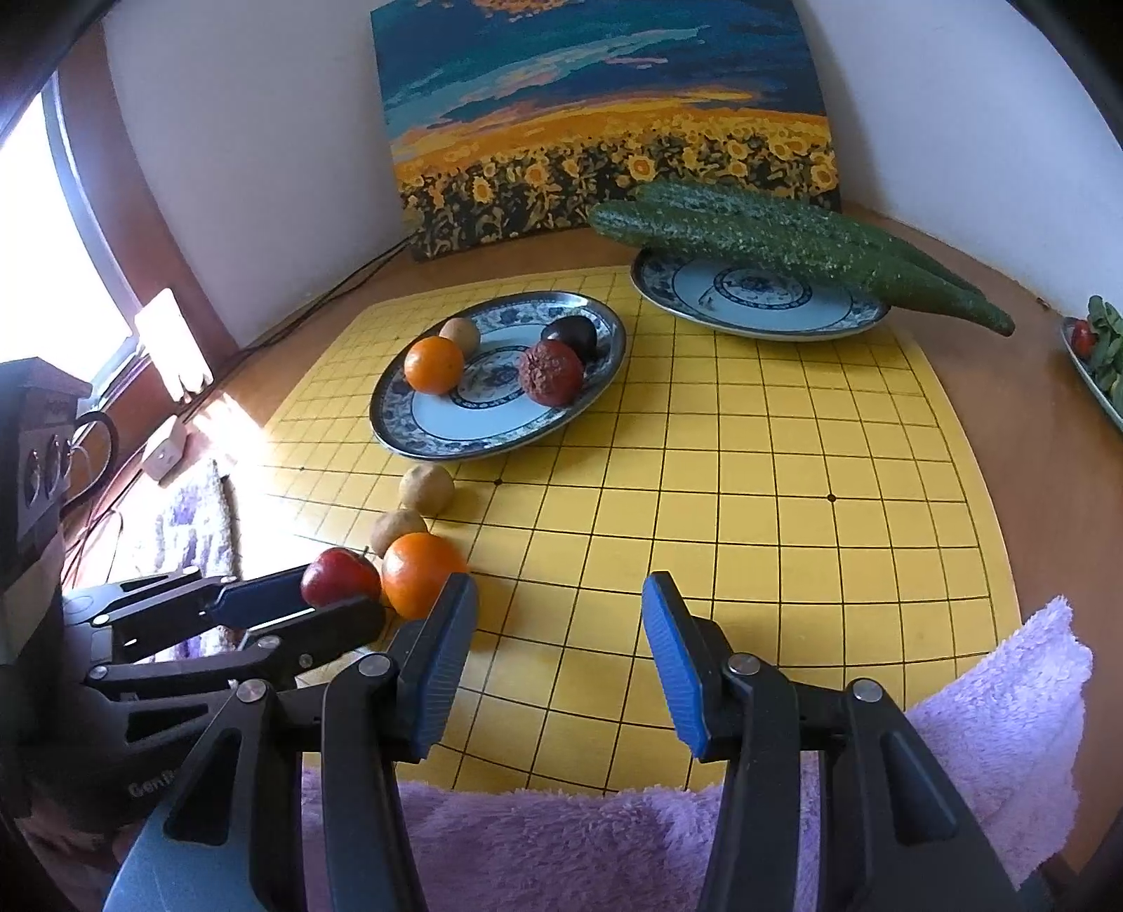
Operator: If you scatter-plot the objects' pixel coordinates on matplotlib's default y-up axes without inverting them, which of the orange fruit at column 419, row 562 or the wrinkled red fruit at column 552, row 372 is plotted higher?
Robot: the orange fruit
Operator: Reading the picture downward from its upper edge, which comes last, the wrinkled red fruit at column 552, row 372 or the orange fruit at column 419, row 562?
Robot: the orange fruit
